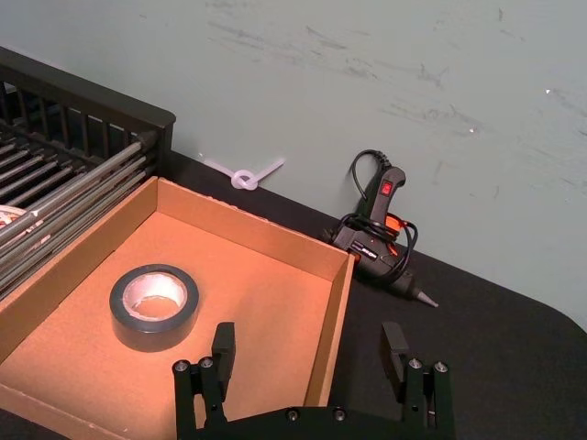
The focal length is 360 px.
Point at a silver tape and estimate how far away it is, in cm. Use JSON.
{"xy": [138, 331], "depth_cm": 23.1}
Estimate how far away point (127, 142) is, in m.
0.334
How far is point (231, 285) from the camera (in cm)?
31.3
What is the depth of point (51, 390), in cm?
21.6
